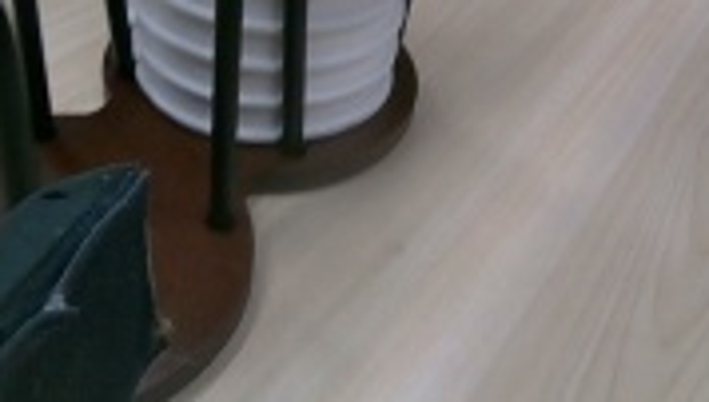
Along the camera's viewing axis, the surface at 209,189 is 25.0 centimetres out.
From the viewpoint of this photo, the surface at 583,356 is 23.8 centimetres away.
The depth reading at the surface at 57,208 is 8.7 centimetres.
